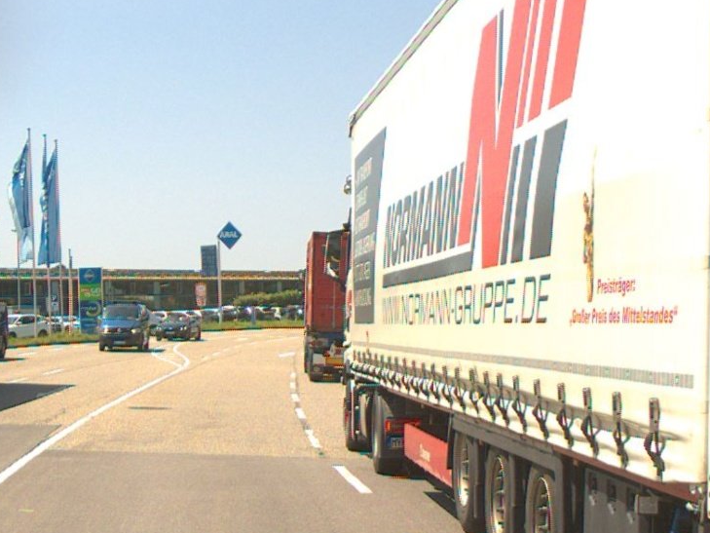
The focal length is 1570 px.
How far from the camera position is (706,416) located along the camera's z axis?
5.93 m

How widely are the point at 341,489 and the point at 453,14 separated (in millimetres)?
4995

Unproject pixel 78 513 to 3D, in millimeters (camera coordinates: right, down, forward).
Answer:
(-2270, 1934, 12749)

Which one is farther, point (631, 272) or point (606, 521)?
point (606, 521)

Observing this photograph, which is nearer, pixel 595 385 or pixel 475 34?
pixel 595 385

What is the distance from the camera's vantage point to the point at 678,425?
248 inches

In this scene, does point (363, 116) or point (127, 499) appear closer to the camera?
point (127, 499)

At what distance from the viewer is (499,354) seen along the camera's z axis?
9.79m

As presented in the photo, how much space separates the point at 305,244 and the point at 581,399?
140 ft

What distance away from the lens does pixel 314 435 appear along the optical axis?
23.2 meters

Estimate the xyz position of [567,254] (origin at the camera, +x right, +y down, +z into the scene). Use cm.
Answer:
(106, -5, 804)

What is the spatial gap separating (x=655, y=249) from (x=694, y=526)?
3.61ft

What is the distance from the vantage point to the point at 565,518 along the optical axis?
8646 millimetres

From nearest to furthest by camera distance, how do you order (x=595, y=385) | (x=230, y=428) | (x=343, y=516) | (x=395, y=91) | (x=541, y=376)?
1. (x=595, y=385)
2. (x=541, y=376)
3. (x=343, y=516)
4. (x=395, y=91)
5. (x=230, y=428)

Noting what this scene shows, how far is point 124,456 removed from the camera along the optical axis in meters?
18.5

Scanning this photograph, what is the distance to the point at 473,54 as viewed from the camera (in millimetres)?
11021

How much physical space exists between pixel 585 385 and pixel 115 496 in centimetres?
731

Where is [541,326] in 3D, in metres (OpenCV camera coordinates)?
(1.00, 0.31, 8.60)

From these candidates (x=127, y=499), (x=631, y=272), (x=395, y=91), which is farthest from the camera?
(x=395, y=91)

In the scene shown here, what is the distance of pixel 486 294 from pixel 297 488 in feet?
18.2

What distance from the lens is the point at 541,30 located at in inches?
351

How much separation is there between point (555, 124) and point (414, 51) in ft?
18.2

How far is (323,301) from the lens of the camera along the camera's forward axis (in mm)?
41971
